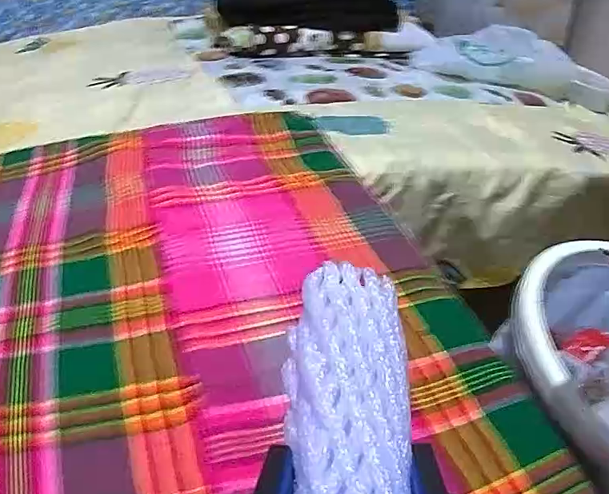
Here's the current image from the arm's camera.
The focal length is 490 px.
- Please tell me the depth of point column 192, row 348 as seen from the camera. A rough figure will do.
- 0.23m
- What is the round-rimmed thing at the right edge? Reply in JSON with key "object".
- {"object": "bin"}
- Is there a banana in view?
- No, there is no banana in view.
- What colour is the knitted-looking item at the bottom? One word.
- White
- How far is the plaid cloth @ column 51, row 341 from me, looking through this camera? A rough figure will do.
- 0.23m
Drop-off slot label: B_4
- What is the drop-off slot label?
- The drop-off slot label is B_4.
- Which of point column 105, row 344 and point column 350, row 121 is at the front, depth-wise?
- Point column 105, row 344
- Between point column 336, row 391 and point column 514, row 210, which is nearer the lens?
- Point column 336, row 391
